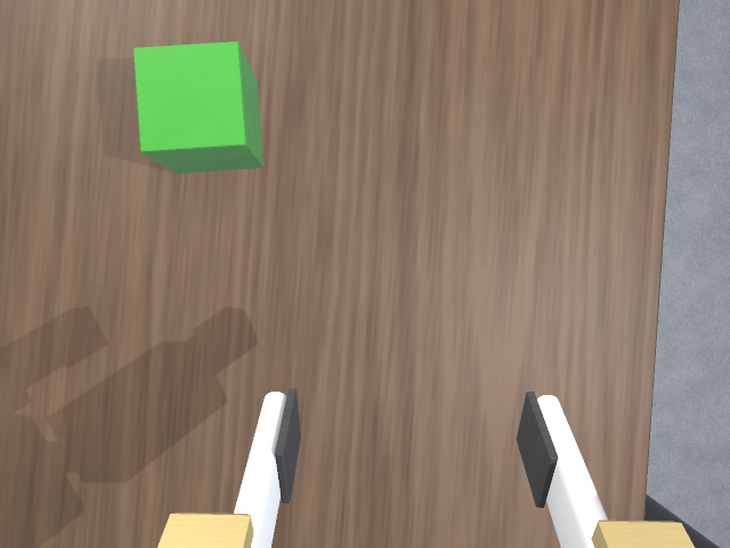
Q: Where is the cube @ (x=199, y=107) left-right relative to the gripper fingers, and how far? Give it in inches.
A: 4.1 in to the left
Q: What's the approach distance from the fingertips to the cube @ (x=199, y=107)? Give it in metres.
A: about 0.160 m
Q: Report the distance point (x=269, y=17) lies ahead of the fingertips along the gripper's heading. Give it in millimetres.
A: about 248 mm
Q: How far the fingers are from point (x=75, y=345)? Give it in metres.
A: about 0.253 m
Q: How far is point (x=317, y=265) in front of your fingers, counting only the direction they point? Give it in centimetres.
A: about 16.7 cm
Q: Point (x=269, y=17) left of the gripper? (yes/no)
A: yes
